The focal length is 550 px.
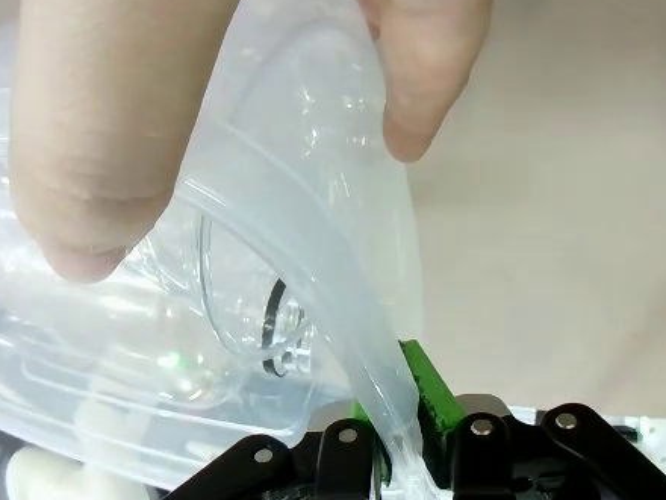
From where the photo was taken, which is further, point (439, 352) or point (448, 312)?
point (439, 352)

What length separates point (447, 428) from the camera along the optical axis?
0.383ft

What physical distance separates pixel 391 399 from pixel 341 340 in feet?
0.065

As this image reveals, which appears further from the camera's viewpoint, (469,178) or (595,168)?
(469,178)

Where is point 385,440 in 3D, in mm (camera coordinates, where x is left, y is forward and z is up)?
(-12, 124, -45)

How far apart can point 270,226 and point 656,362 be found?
0.391 meters

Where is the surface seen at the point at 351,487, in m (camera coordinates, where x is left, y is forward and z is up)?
(-0.003, 0.101, -0.046)

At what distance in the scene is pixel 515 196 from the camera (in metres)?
0.294

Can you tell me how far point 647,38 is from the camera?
0.649 feet

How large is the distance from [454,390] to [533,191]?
265mm

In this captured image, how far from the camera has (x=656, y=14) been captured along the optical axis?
0.188 m

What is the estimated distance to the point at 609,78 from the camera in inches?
8.65

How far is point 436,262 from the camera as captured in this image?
1.181 feet

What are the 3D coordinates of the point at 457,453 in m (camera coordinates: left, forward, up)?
(-0.025, 0.106, -0.042)

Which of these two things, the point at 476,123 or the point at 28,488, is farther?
the point at 28,488

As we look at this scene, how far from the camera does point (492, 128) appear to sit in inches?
10.39

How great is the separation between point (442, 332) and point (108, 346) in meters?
0.258

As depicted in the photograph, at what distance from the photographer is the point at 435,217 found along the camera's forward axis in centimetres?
32.6

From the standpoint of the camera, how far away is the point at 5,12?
289mm

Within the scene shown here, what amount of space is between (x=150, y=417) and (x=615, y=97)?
0.272 metres

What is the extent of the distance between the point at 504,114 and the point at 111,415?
0.817ft

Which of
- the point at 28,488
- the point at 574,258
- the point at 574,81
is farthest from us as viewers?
the point at 28,488

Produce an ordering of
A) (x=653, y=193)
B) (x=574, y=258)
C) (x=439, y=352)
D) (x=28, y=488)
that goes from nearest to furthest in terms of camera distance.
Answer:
(x=653, y=193) → (x=574, y=258) → (x=439, y=352) → (x=28, y=488)
